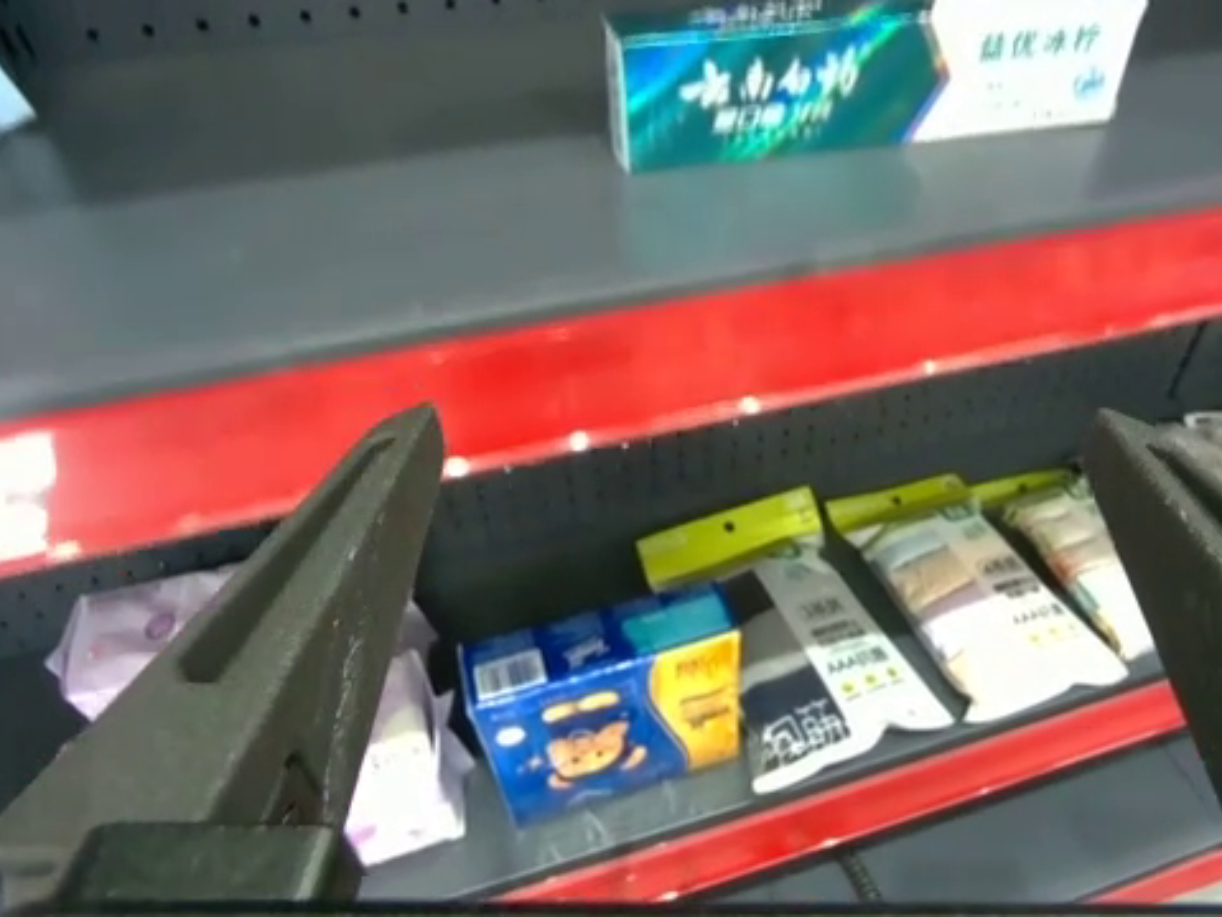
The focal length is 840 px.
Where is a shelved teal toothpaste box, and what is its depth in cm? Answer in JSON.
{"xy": [772, 77], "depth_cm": 31.7}
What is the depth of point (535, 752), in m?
0.50
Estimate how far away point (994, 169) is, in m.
0.33
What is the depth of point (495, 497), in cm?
68.5
